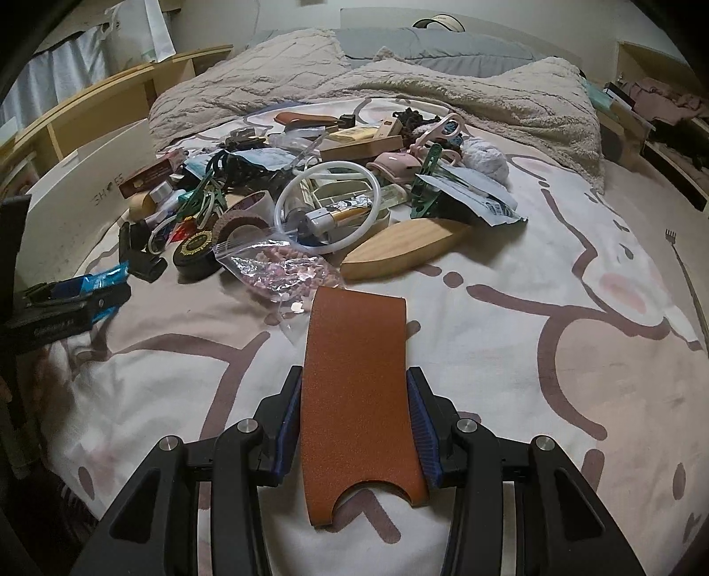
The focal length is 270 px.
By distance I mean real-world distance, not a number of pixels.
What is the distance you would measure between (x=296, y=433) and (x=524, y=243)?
0.662 feet

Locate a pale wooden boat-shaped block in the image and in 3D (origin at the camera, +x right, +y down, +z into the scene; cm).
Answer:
(403, 251), at (2.9, -3.4, 16.8)

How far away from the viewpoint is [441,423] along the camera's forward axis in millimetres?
81

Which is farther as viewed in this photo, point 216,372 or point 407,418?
point 216,372

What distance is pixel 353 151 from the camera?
0.224 m

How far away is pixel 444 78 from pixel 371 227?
534 millimetres

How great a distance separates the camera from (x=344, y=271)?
169 mm

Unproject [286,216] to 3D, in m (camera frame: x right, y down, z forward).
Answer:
(-0.051, -0.064, 0.186)

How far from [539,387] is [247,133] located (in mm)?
529

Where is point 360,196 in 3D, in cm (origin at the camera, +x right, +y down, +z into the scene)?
(0.2, -7.7, 18.2)

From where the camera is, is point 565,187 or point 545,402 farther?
point 565,187

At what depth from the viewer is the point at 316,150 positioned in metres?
0.245

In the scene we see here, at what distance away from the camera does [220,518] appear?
43 millimetres

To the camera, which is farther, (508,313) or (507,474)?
(508,313)

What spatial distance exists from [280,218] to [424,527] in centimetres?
20.6

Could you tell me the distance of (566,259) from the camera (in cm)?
16.9

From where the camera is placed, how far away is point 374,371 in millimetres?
110

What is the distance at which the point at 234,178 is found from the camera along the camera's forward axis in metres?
0.238
